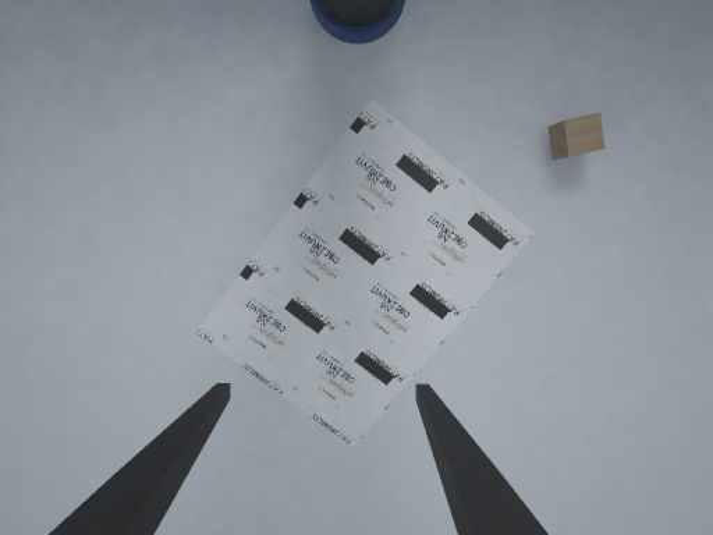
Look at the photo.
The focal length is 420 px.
fingertips to the cube at [577, 135], forward component along the gripper's pointing direction only? Tell me briefly.

Roughly 22.4 centimeters.

how much sideways and how much vertical for the gripper to target the cube at [577, 135]
Reply in plain English.

Needs 21.5 centimeters to the right and 13.4 centimeters up to point at the cube at [577, 135].

The spot at pixel [34, 169], left or right of the fingertips, and how much? Reply in plain English.

30.2 centimeters to the left to line up with the spot at pixel [34, 169].

need to line up on the spot at pixel [497, 433], how much each way
Tell me briefly.

17.1 centimeters to the right and 17.3 centimeters down, roughly.

Left or right: which way must the jaws travel to line up with the spot at pixel [436, 289]? Answer in a sentence.

That's right.

What up/down adjustment of the end effector, in its own frame, centers it on the spot at pixel [34, 169]? Tell me briefly.

10.7 centimeters up in the tool frame.

